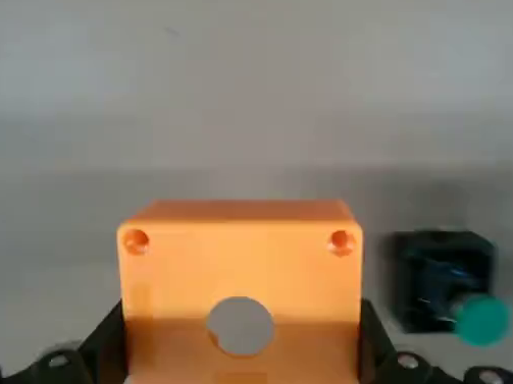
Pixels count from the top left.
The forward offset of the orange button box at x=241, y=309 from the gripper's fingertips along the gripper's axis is 0.177 metres.
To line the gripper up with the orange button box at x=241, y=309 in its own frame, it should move 0.019 metres left and 0.085 metres down.
